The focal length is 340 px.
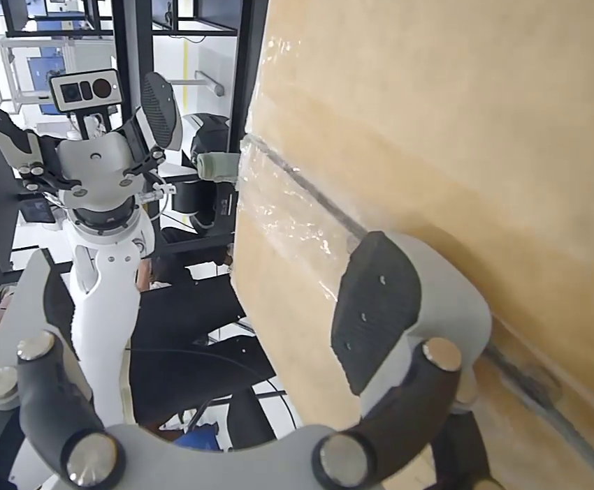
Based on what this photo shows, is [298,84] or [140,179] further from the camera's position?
[140,179]

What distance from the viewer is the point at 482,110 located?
0.272ft

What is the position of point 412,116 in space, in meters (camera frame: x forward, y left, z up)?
(0.097, -0.032, 0.035)

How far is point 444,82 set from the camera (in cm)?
8.8

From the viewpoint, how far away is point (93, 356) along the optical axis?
1.327 ft

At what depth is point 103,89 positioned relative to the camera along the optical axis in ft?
0.942

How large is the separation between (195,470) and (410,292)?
57 millimetres

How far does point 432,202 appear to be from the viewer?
101 mm

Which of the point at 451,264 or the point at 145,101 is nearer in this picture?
the point at 451,264

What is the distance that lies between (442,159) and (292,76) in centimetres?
7.0

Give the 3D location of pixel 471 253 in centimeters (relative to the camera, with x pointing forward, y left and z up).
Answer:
(9.7, -4.4, -0.2)

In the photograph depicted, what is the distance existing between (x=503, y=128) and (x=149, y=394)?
0.836 metres

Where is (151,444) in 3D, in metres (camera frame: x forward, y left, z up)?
(0.061, 0.026, -0.037)

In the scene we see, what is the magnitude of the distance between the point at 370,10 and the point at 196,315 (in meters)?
0.818

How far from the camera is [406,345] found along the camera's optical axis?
0.260 feet

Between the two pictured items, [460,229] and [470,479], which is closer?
[470,479]

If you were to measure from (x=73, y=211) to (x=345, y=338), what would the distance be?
0.308 m

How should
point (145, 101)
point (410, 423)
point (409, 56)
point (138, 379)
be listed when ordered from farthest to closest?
point (138, 379) → point (145, 101) → point (409, 56) → point (410, 423)

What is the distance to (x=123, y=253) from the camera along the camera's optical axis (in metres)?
0.368

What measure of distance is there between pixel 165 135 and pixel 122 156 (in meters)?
0.051

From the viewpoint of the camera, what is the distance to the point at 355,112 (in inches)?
4.42

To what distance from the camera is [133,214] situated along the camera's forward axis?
33.7 cm

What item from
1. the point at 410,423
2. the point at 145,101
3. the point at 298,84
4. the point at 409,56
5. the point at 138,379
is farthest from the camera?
the point at 138,379
